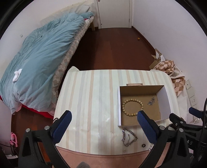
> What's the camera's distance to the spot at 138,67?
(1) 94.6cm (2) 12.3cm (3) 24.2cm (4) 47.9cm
1
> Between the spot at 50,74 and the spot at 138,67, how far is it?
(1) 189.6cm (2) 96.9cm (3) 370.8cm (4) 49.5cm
2
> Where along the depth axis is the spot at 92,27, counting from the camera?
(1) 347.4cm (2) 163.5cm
2
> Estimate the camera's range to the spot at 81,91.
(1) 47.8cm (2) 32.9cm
2
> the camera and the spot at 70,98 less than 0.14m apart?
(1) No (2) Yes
1
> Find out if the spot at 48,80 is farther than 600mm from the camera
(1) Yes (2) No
2
